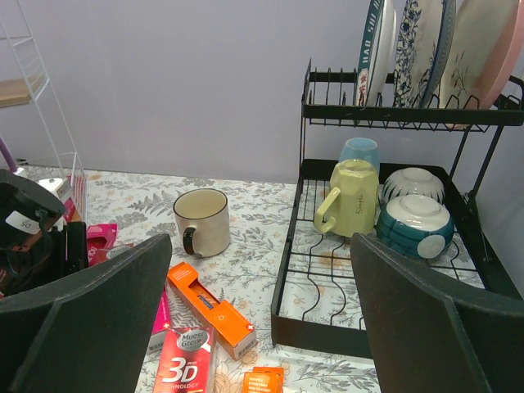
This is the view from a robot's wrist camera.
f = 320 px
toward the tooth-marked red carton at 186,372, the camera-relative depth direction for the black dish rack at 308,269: closer
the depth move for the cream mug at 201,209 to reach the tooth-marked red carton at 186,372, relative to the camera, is closer
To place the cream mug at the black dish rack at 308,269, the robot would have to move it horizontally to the right in the image.
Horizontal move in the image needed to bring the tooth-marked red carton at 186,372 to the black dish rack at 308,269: right.
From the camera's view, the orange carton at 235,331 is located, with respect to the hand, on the left.
